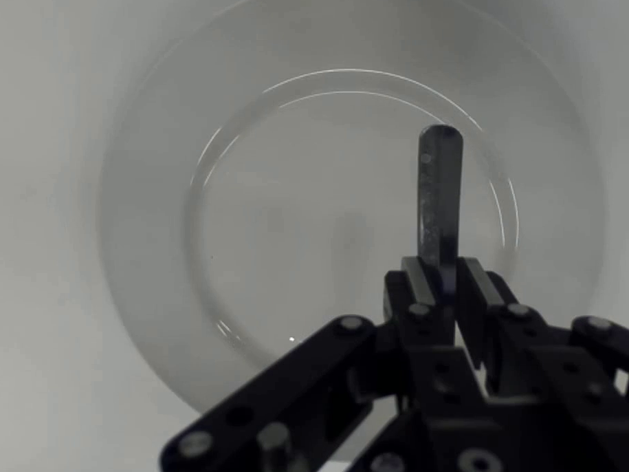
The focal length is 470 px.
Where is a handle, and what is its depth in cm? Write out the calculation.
Position in the image: (440, 185)
Endpoints: (417, 211), (459, 214)
Size in pixels = √((459 − 417)² + (214 − 211)²) = 42 px
Real size ≈ 1.5 cm
Distance = focal length × real size / size in pixels = 470 × 1.5 / 42 = 16.8 cm
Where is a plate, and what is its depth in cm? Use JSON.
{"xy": [301, 157], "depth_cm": 24.6}
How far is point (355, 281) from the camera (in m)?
0.265
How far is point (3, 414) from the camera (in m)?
0.305
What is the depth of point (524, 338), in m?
0.113
